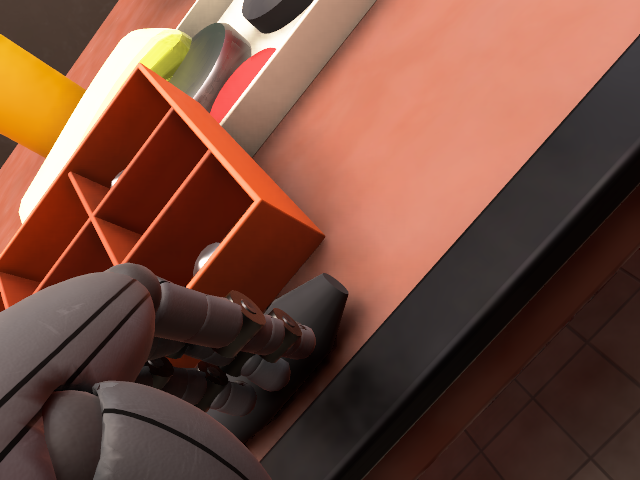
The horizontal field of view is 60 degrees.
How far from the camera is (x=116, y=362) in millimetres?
90

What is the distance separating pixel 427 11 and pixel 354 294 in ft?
0.490

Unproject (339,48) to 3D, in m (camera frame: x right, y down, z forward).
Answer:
(0.011, -0.109, 0.319)

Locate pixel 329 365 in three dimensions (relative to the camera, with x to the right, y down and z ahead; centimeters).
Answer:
(0.4, 4.7, 20.9)

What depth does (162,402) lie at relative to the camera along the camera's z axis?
0.080 m

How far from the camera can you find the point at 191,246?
0.269m

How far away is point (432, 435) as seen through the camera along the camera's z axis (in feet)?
0.657

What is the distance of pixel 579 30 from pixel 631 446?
0.884 metres

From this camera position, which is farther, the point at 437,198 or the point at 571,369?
the point at 571,369

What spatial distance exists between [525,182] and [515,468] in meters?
0.958

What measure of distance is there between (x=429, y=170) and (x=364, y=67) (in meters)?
0.096

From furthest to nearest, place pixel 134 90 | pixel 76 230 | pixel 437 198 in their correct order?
1. pixel 76 230
2. pixel 134 90
3. pixel 437 198

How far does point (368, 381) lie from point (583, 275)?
0.265ft

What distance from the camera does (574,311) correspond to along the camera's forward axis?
197 mm

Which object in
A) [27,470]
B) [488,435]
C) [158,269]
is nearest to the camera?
[27,470]

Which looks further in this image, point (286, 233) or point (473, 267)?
point (286, 233)

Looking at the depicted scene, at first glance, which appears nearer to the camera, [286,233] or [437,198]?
[437,198]

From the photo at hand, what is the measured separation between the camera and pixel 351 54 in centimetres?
30.6

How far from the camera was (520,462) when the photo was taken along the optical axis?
38.80 inches

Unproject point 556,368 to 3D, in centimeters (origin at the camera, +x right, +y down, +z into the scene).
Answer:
(43.1, 23.4, 101.7)

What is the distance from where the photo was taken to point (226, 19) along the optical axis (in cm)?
47.8

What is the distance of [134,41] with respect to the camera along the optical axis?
446 millimetres

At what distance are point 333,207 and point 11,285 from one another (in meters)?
0.198
